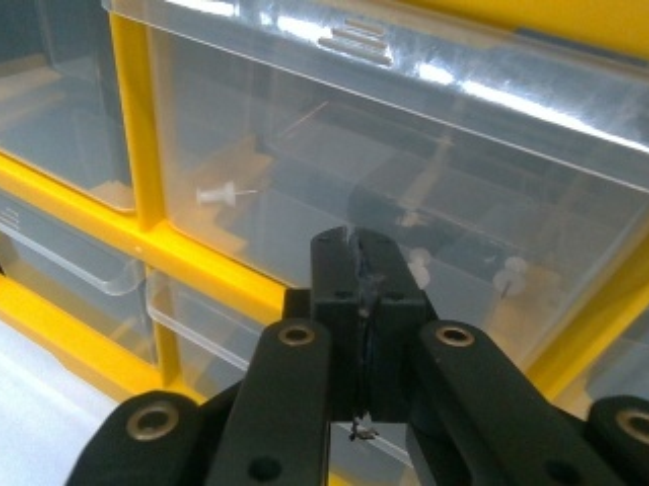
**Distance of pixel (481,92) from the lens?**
The camera sees pixel (481,92) at a depth of 7.3 cm.

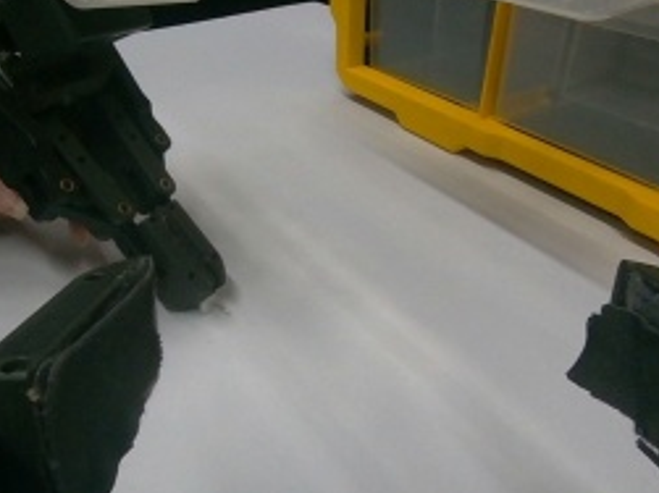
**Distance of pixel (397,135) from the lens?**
The camera sees pixel (397,135) at a depth of 37.9 cm.

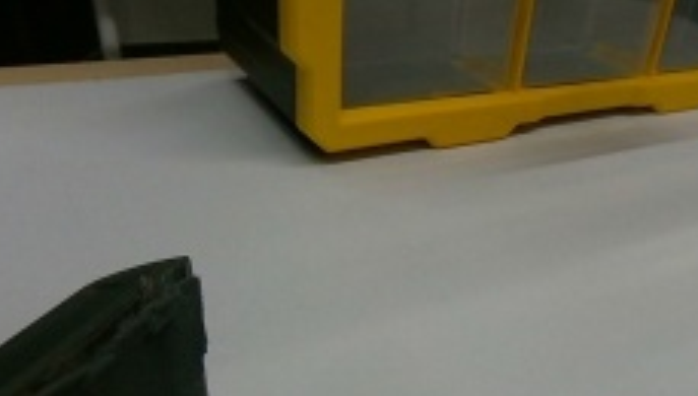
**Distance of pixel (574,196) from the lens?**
The camera sees pixel (574,196) at a depth of 34.1 cm.

